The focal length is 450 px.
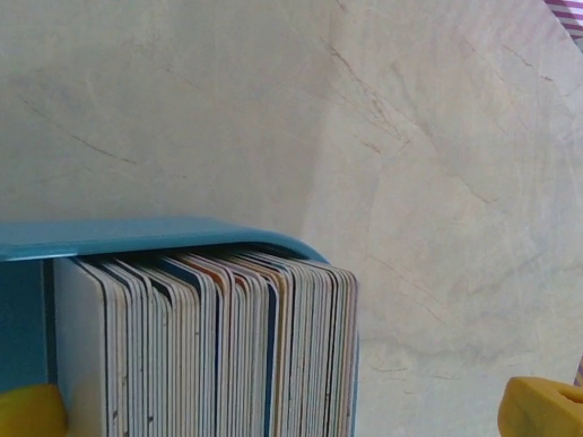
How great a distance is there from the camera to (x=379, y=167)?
177mm

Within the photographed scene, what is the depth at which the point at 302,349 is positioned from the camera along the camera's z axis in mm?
89

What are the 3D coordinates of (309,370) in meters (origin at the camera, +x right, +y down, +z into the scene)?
(0.004, 0.032, 0.091)

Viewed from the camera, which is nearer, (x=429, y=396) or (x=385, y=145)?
(x=385, y=145)

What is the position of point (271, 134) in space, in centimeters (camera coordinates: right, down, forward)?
(-0.7, -2.7, 14.8)

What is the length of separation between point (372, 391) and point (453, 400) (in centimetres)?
6.7

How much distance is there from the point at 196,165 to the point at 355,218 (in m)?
0.07

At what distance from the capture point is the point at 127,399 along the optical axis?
0.07m

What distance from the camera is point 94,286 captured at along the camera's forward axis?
0.07 metres

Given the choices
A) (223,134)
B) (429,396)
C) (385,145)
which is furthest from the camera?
(429,396)

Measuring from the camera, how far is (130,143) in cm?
12.2

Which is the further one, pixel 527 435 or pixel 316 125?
pixel 316 125

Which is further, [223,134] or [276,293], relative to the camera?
[223,134]

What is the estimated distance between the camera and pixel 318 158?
160 mm

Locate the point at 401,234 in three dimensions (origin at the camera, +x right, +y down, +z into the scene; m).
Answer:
(0.046, 0.007, 0.189)

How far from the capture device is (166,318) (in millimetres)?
70

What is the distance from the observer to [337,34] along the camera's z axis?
0.523ft

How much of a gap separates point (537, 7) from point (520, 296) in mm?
150

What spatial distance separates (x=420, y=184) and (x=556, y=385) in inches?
4.59

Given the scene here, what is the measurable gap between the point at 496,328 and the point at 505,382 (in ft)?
0.14

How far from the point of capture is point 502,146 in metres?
0.22

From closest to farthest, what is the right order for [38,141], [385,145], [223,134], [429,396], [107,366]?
1. [107,366]
2. [38,141]
3. [223,134]
4. [385,145]
5. [429,396]
